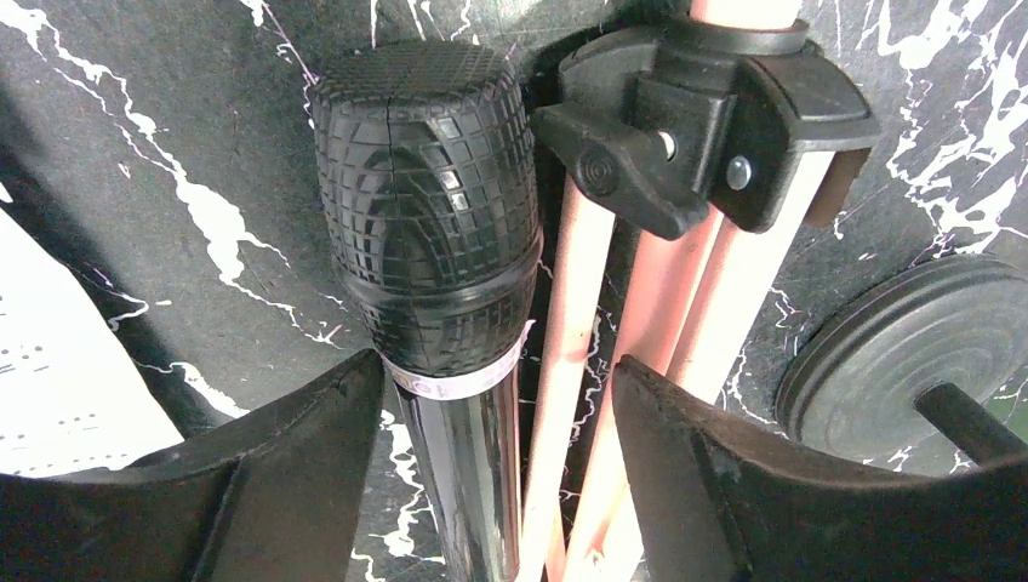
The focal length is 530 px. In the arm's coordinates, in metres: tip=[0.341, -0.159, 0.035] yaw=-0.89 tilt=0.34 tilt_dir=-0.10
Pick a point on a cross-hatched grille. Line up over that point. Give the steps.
Cross-hatched grille: pixel (427, 206)
Where the gripper would land: (496, 358)
Error right in the picture: about -0.017 m
Error up in the picture: about 0.063 m
Picture right, in the arm's axes = (cos(yaw), sin(yaw)) = (cos(-0.89), sin(-0.89)) = (0.629, -0.777)
Picture up, in the arm's axes = (-sin(yaw), cos(yaw)) = (0.777, 0.629)
Move = error right * picture right + error up * picture up = -0.017 * (0.629, -0.777) + 0.063 * (0.777, 0.629) = (0.038, 0.053) m
Target = tip + move = (0.341, -0.159) + (0.038, 0.053) = (0.379, -0.106) m
Length of the move = sqrt(0.038^2 + 0.053^2) = 0.065 m
Lined up before the move (within 0.02 m)? 0.065 >= 0.02, so no
